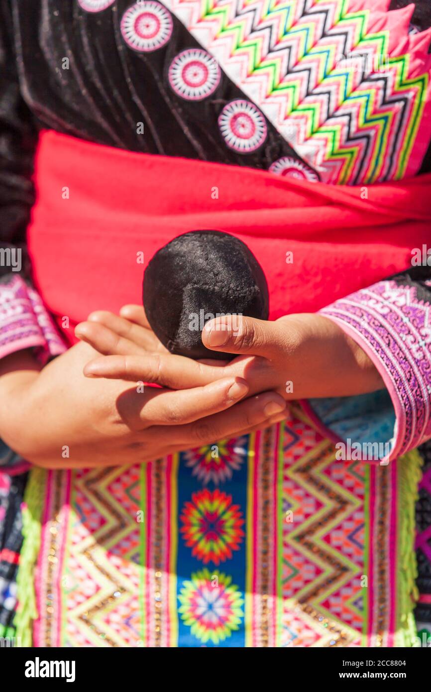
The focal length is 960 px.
Query: Which is nearest the camera out of the colorful embroidered skirt and the black cloth ball @ (201, 288)? Reply in plain English.
Result: Going with the black cloth ball.
Query: Depth estimate for point (364, 196), please. Reply in plain English.
Result: Somewhere near 21 in.
Query: How far does the colorful embroidered skirt @ (224, 547) sit from the black cloth ball @ (201, 288)? Reply in plain English.
Result: Around 7 in.
Query: Next, the distance between point (230, 134) and point (241, 594). Reply in plain English.
Result: roughly 11 in
